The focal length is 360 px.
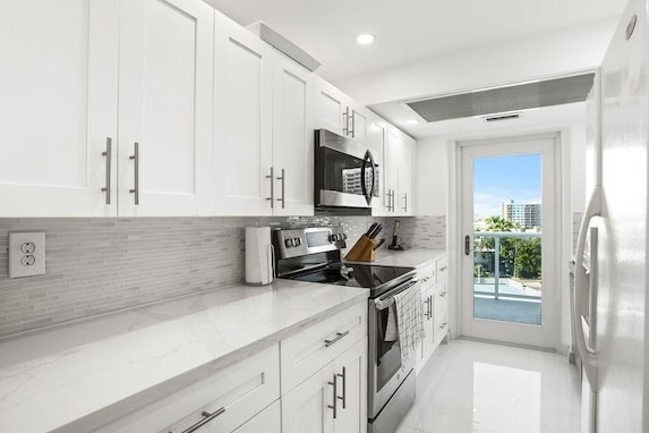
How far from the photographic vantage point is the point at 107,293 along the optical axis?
1.34 metres

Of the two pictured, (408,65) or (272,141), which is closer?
(272,141)

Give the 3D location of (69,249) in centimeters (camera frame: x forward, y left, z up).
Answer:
(123, 87, -11)

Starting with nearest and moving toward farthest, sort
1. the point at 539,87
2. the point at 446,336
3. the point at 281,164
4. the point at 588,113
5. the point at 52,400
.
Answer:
the point at 52,400, the point at 588,113, the point at 281,164, the point at 539,87, the point at 446,336

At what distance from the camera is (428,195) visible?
12.6 ft

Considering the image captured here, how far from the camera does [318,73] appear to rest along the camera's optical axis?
2.68 meters

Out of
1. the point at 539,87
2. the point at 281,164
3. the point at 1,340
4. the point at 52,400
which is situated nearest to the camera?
the point at 52,400

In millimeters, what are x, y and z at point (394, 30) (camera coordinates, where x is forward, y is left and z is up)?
(2057, -410, 1086)

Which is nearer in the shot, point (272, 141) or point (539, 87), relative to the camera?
point (272, 141)

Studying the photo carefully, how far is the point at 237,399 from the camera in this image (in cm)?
104

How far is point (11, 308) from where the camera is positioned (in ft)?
3.60

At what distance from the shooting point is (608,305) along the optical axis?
895 millimetres

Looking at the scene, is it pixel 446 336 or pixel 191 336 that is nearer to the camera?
pixel 191 336

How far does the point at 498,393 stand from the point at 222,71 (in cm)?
277

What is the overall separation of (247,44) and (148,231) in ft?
2.97

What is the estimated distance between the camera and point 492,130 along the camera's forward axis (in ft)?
11.4

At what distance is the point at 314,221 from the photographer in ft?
8.75

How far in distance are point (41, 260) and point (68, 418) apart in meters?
0.68

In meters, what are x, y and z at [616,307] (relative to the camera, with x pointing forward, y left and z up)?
(0.83, -0.68, -0.21)

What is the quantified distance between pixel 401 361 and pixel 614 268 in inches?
61.3

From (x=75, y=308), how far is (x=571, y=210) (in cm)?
375

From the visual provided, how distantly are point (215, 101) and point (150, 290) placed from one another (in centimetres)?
83

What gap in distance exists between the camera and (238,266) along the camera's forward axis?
196 centimetres
